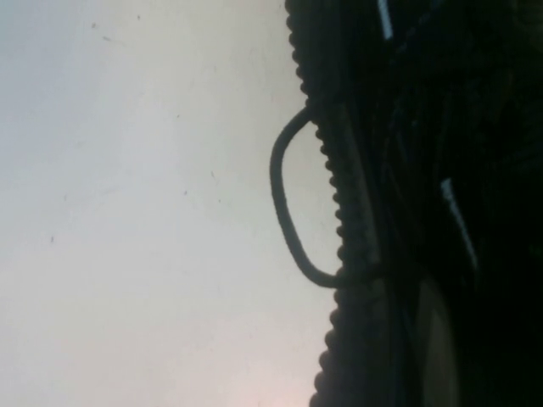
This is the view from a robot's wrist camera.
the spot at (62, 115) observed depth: 0.333 m
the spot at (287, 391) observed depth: 0.382 m
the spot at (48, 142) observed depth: 0.328 m
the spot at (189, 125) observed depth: 0.368 m
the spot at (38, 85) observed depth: 0.329 m
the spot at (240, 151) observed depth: 0.382 m
